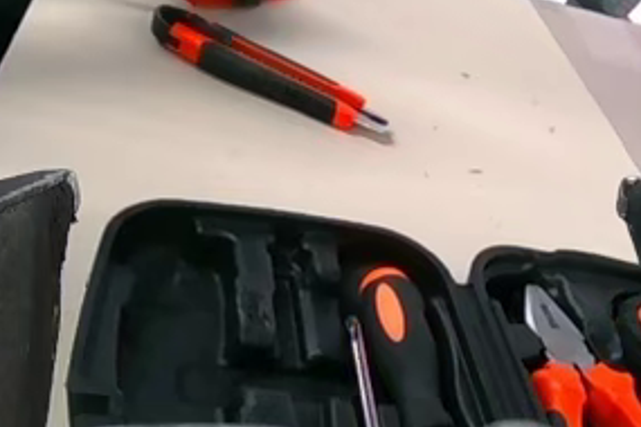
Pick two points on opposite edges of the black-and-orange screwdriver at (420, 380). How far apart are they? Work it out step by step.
Physical span ~ 2.0 cm
Edge pixels: (388, 390), (440, 375)
Span in pixels = sqrt((440 - 388)**2 + (390 - 375)**2) = 54 px
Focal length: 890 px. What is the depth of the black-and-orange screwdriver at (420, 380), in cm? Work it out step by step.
Depth = focal length * physical span / span in pixels = 890 * 2.0 / 54 = 33.0 cm
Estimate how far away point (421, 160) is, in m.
0.492
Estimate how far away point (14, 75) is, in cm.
44.9
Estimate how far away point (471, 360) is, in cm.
32.2
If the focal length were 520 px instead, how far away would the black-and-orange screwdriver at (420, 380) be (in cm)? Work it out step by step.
Depth = focal length * physical span / span in pixels = 520 * 2.0 / 54 = 19.3 cm
